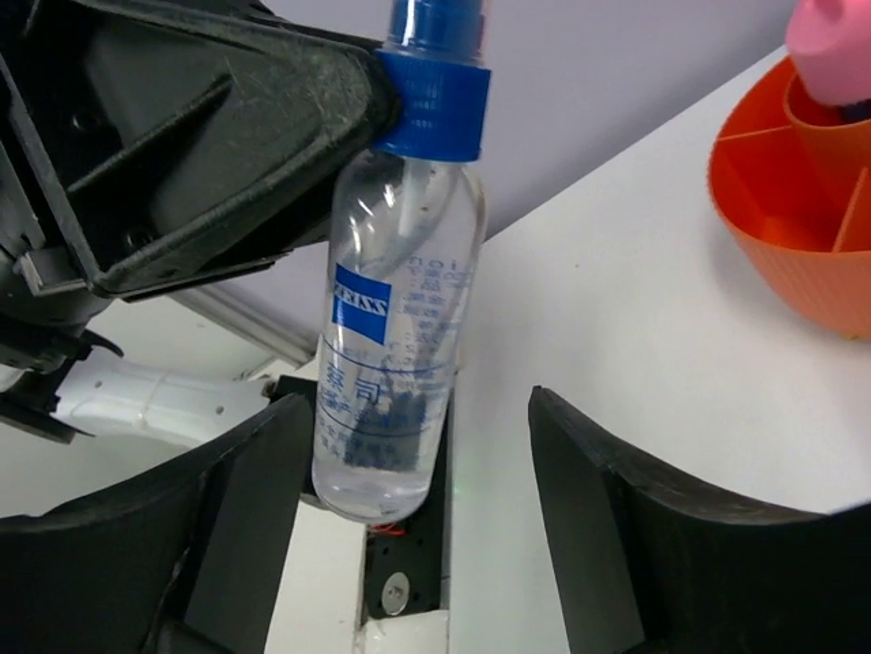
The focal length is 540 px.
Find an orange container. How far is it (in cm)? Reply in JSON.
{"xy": [787, 173], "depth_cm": 27.4}
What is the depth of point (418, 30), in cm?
9.2
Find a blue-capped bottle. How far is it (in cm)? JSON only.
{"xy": [410, 210], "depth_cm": 10.1}
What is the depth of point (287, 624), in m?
0.49
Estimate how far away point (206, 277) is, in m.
0.14
